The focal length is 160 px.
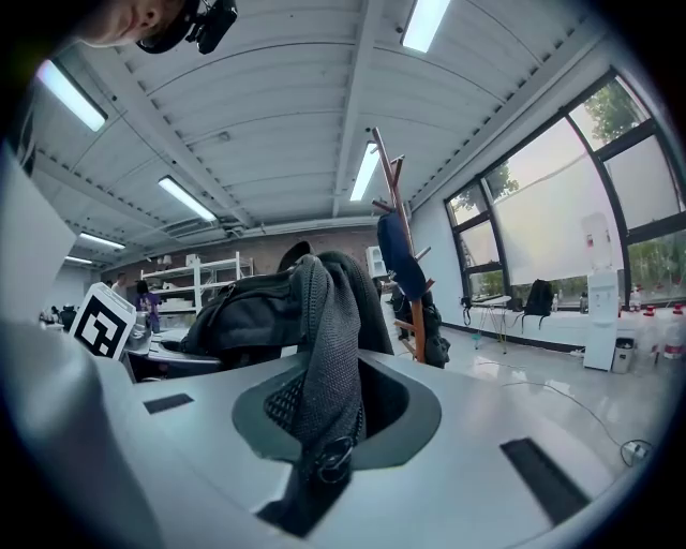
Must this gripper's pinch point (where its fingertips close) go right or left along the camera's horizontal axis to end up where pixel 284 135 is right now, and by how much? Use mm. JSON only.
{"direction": "left", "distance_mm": 663}

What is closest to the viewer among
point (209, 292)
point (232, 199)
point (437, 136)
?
point (437, 136)

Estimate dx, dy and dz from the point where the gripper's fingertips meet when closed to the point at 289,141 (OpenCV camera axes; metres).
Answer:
(-0.623, -1.597, 1.450)

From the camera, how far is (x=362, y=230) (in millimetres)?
3654

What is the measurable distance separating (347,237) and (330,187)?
1.242 metres

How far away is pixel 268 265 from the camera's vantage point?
3.312m

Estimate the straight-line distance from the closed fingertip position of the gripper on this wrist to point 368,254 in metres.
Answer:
3.332

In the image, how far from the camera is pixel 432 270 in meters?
3.174

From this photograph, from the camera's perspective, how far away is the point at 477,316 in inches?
81.84

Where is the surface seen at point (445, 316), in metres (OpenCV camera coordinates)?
(2.029, 0.900, 2.854)

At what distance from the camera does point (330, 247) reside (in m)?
3.529

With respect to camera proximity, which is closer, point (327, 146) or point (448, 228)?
point (327, 146)

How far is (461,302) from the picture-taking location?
8.031 ft

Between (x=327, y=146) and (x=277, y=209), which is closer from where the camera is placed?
(x=327, y=146)

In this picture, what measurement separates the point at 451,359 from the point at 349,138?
280.5 centimetres

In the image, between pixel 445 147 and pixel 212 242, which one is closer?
pixel 445 147

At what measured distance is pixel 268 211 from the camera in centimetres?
304.8

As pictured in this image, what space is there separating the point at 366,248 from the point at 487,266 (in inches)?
94.26

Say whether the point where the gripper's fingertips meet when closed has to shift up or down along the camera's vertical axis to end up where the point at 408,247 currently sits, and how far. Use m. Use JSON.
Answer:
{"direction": "up", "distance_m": 0.120}

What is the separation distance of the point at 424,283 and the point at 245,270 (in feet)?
11.889

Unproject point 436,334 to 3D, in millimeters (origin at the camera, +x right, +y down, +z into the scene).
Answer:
(285, 191, 437)

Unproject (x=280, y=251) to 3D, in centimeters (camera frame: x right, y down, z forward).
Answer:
(-137.3, -44.1, 338.0)

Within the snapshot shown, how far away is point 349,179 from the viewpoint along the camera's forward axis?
246.7cm

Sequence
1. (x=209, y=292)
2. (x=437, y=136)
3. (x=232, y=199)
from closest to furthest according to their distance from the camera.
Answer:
(x=437, y=136) < (x=232, y=199) < (x=209, y=292)

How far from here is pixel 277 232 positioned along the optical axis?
320.5 centimetres

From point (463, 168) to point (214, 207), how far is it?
4262mm

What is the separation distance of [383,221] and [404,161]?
94.34 inches
